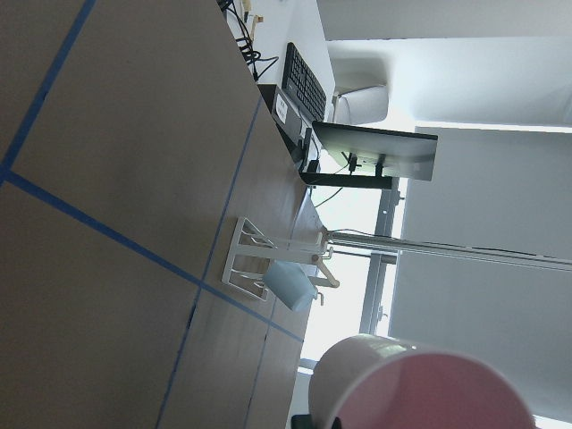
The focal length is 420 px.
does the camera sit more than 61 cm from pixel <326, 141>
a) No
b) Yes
b
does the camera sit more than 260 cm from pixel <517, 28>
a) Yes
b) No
b
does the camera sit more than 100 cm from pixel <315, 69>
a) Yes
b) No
a
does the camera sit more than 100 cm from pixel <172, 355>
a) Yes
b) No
b
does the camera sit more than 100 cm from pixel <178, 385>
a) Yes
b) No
b
